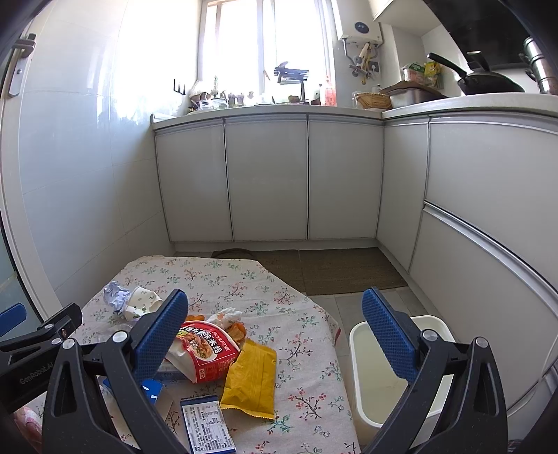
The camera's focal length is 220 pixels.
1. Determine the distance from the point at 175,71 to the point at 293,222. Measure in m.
The point at 175,71 and the point at 293,222 are 1.268 metres apart.
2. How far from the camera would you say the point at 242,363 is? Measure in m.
The camera is separated from the point at 242,363 by 0.271 metres.
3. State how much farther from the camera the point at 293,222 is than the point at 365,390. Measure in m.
The depth offset of the point at 293,222 relative to the point at 365,390 is 0.719 metres.
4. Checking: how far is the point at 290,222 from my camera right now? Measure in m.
From the lens, the point at 290,222 is about 1.118 metres away.
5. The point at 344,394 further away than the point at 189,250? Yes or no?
no
